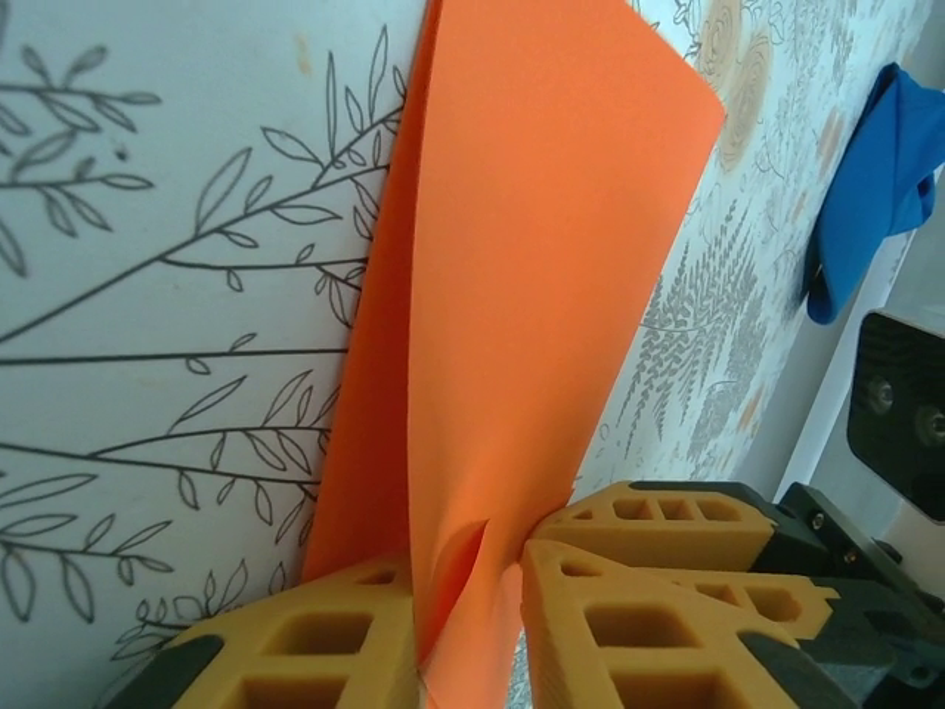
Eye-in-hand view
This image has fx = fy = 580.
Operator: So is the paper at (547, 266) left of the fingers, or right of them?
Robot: Right
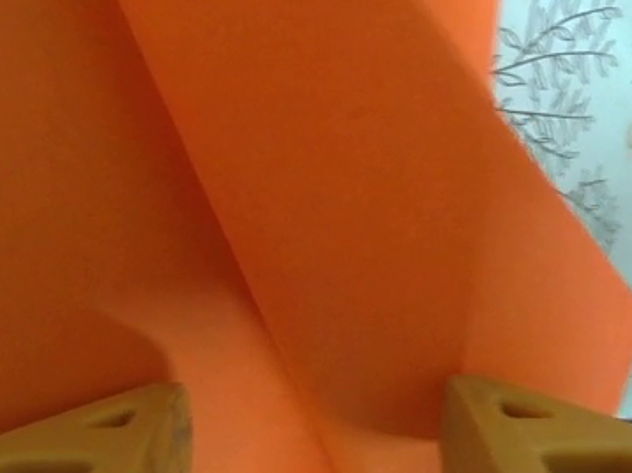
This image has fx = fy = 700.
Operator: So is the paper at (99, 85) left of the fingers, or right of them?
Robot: Left
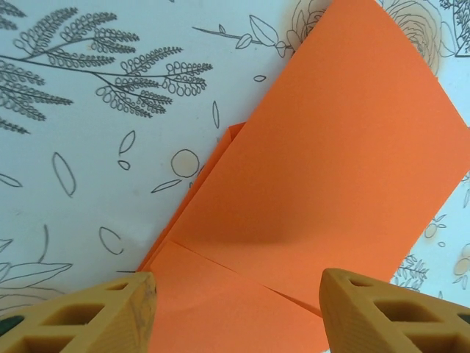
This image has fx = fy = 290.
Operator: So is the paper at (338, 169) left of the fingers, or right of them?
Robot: Right
